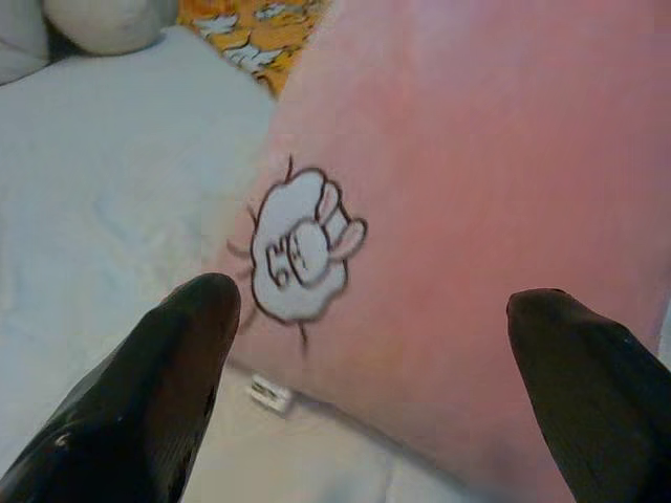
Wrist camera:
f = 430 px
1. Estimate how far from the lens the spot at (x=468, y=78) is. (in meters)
0.226
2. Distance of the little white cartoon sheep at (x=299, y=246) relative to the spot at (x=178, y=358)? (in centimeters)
15.6
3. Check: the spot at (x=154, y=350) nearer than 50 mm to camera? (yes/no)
No.
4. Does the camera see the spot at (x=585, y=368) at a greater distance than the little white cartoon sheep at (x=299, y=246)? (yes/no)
No.
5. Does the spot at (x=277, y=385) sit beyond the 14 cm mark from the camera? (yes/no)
Yes.
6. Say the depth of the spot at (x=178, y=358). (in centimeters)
6.8
